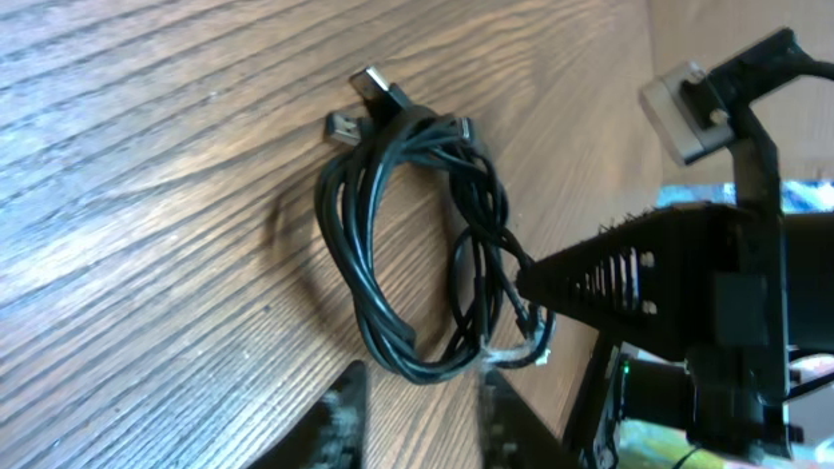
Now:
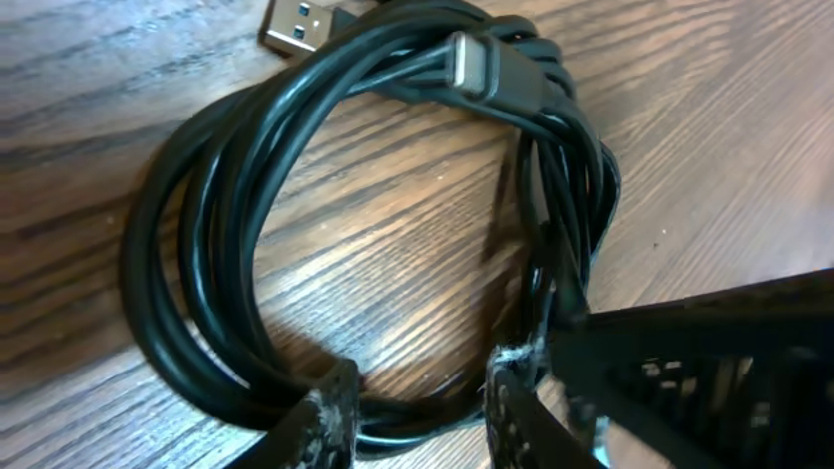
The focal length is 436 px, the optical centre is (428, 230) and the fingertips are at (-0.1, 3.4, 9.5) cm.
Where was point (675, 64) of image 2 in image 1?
[502, 98]
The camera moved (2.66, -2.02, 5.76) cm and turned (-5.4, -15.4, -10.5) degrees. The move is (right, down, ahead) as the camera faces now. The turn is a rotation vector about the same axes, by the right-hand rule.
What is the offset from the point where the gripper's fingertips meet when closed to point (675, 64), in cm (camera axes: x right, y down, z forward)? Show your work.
Same point in image 1: (502, 98)
Lens distortion: small
Corrected for the turn = (502, 98) rotated by (5.4, 15.4, 10.5) degrees = (667, 66)
Parallax in x = 667 − 675 = -8 px, too small to triangulate
Depth by eye ≈ 21.0 cm
Right of the camera = (x − centre x) × depth / focal length = (675 − 428) × 21.0 / 436 = 11.9 cm
Down from the camera = (y − centre y) × depth / focal length = (64 − 230) × 21.0 / 436 = -8.0 cm
From the fingertips = (right, down, depth) − fingertips = (11.9, -8.0, 21.0) − (-0.1, 3.4, 9.5) = (12.0, -11.4, 11.5) cm
Between the fingers? no
